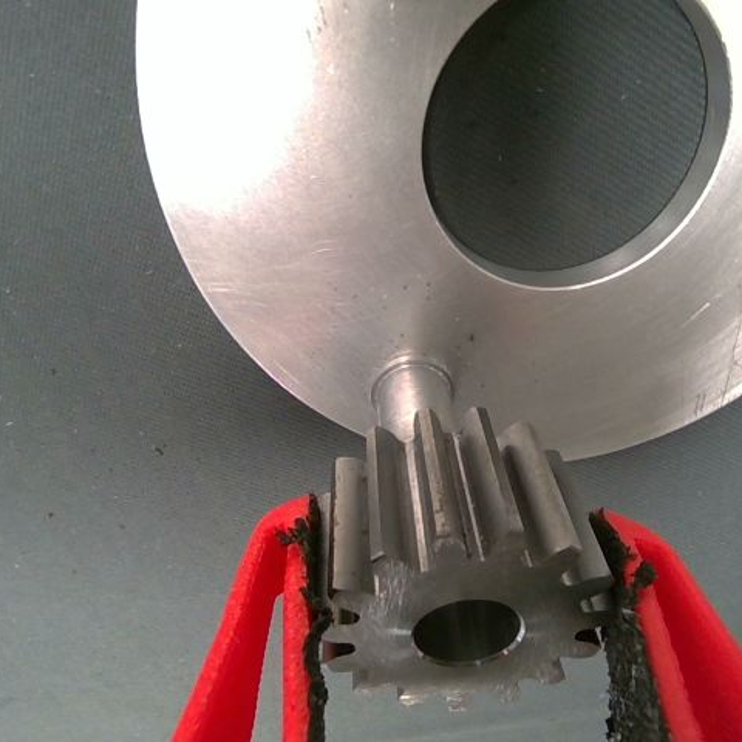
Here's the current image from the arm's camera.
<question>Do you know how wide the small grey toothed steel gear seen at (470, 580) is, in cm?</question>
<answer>3.6 centimetres</answer>
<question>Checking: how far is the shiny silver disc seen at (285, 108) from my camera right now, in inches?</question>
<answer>3.5 inches</answer>
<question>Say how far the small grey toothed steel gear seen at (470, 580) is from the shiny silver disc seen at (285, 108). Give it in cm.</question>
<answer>7.2 centimetres</answer>
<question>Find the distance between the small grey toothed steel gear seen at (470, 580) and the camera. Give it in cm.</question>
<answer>7.5 centimetres</answer>
